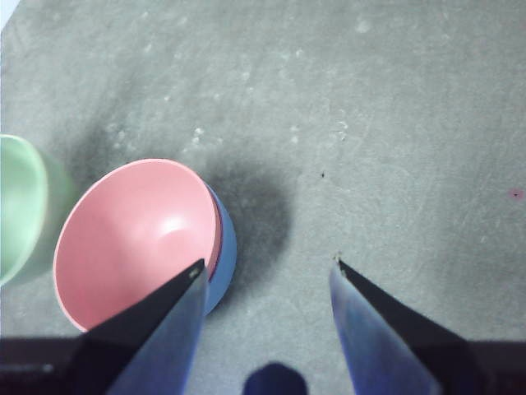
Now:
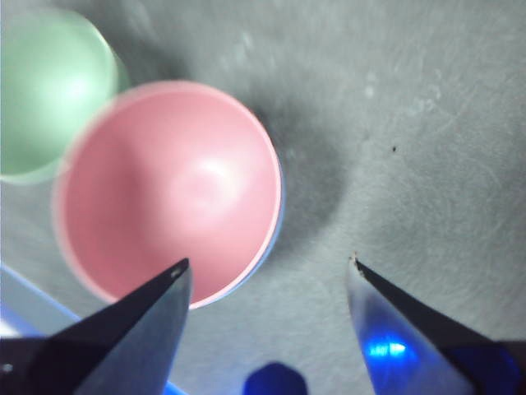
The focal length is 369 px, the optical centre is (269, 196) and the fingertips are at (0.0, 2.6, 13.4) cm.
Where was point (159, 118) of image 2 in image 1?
[127, 191]
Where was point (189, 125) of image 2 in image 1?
[153, 194]
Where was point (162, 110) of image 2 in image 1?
[127, 183]
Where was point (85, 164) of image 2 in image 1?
[72, 240]
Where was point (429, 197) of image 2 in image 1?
[358, 203]
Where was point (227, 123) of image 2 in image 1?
[176, 183]
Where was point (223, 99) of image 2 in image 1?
[169, 165]
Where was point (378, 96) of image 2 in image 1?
[302, 141]
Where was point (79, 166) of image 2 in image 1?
[66, 242]
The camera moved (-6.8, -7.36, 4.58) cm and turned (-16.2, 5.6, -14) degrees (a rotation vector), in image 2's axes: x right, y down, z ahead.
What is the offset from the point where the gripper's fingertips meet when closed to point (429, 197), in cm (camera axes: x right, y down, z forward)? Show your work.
In image 1: (358, 203)
Lens distortion: small
Corrected for the turn = (358, 203) rotated by (16.2, -5.6, 14) degrees = (331, 116)
Shift in x = 331 − 429 = -98 px
Pixels from centre = 331 − 269 = 62 px
Depth = (focal length × move right − pixels from centre × move ahead) ÷ shift = (369 × (-6.8) − 62 × 4.58) ÷ (-98) = (-2509.2 − 283.96) ÷ (-98) = -2793.16 ÷ (-98) = 28.5 cm
Right of the camera ≈ 12.2 cm
Down from the camera ≈ 0.1 cm
Offset = (right, down, depth) − fingertips = (12.2, 0.1, 28.5) − (0.0, 2.6, 13.4) = (12.2, -2.5, 15.1) cm
Is that point where the fingertips would close? no
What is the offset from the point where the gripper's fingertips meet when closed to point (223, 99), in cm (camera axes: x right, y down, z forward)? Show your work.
In image 1: (169, 165)
Lens distortion: small
Corrected for the turn = (169, 165) rotated by (16.2, -5.6, 14) degrees = (145, 21)
Shift in x = 145 − 223 = -78 px
Pixels from centre = 145 − 269 = -124 px
Depth = (focal length × move right − pixels from centre × move ahead) ÷ shift = (369 × (-6.8) − (-124) × 4.58) ÷ (-78) = (-2509.2 − (-567.92)) ÷ (-78) = -1941.28 ÷ (-78) = 24.9 cm
Right of the camera = (x − centre x) × depth ÷ focal length = (223 − 269) × 24.9 ÷ 369 = -3.1 cm
Down from the camera = (y − centre y) × depth ÷ focal length = (99 − 196) × 24.9 ÷ 369 = -6.5 cm
Offset = (right, down, depth) − fingertips = (-3.1, -6.5, 24.9) − (0.0, 2.6, 13.4) = (-3.1, -9.1, 11.5) cm
Is that point where the fingertips would close? no
